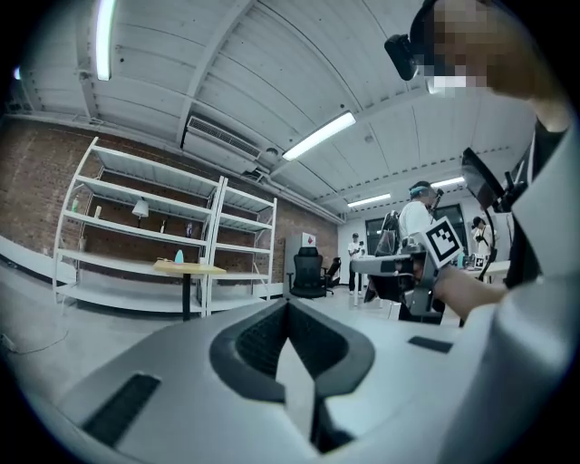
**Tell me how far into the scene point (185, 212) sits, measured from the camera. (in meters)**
1.733

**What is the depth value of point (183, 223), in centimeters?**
189.6

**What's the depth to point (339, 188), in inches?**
141.2

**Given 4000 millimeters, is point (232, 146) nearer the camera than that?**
yep

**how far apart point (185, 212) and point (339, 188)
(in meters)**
3.592

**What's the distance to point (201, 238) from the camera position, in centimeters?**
204.2

